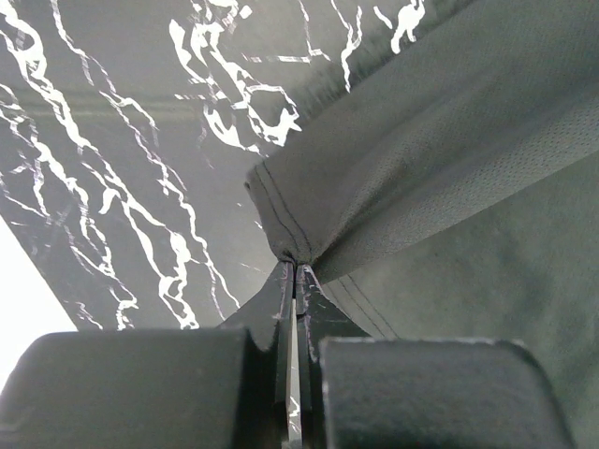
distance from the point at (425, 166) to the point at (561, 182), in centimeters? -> 7.1 cm
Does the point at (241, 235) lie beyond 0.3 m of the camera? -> no
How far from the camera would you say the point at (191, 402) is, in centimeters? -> 3.0 cm
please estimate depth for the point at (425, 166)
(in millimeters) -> 172 mm
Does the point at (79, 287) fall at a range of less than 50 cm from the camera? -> yes
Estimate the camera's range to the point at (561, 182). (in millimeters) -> 179 mm
